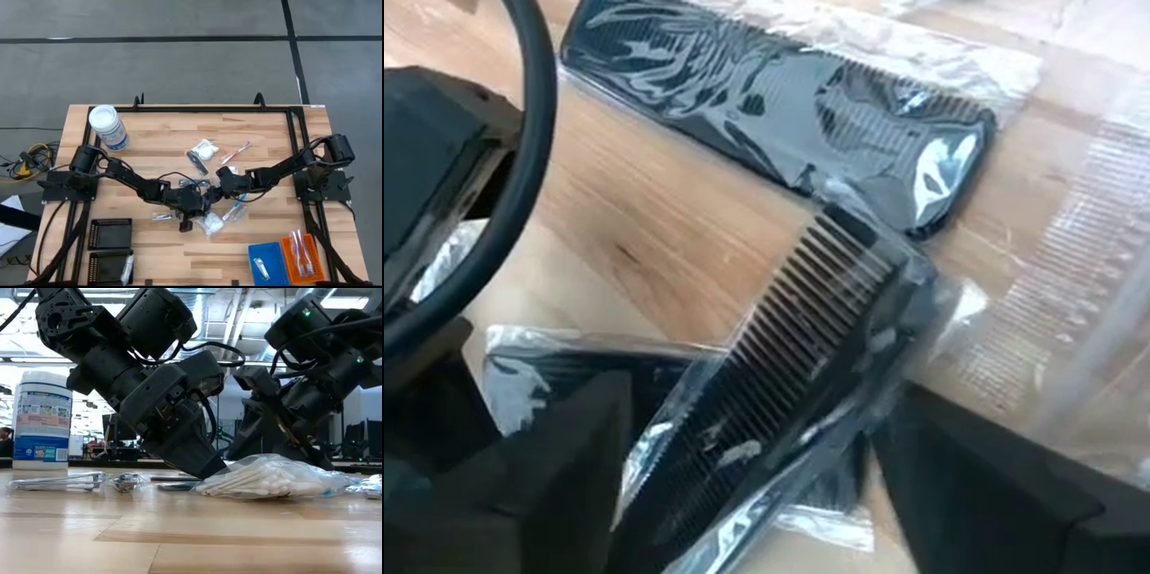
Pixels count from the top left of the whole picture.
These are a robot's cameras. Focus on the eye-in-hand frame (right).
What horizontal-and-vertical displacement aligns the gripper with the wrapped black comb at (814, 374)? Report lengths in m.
0.012 m to the right, then 0.001 m up
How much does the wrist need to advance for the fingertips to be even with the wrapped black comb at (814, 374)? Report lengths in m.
0.006 m
